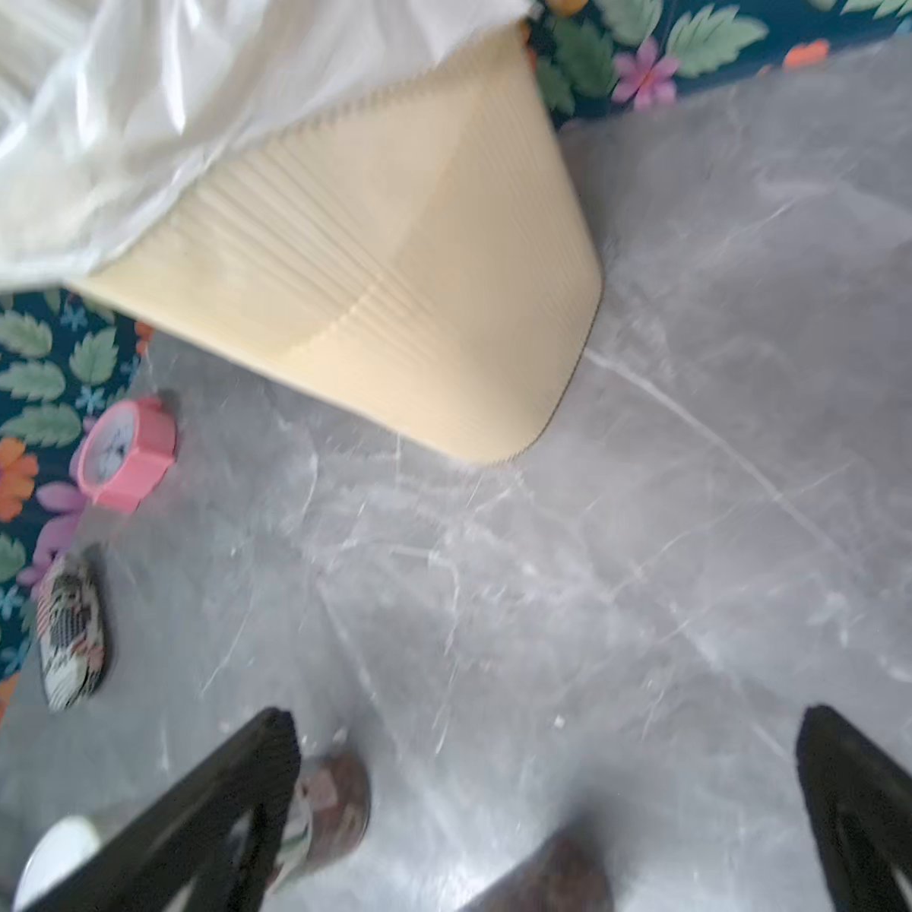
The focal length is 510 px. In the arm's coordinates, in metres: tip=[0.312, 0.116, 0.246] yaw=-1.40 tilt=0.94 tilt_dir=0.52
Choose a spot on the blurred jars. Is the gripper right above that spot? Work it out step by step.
Blurred jars: pixel (331, 799)
Going straight down, the gripper lands at: (710, 695)
Offset right in the picture ≈ -0.245 m
Offset up in the picture ≈ -0.064 m
Picture right, in the arm's axes = (cos(yaw), sin(yaw)) = (cos(-1.40), sin(-1.40)) = (0.170, -0.985)
Picture up, in the arm's axes = (-sin(yaw), cos(yaw)) = (0.985, 0.170)
Move = offset right · picture right + offset up · picture up = -0.245 · (0.170, -0.985) + (-0.064) · (0.985, 0.170) = (-0.105, 0.230) m
New position = tip + move = (0.312, 0.116) + (-0.105, 0.230) = (0.207, 0.346) m
Distance to move = √((-0.105)² + 0.230²) = 0.253 m
Lined up (within 0.02 m)? 0.253 ≥ 0.02, so no
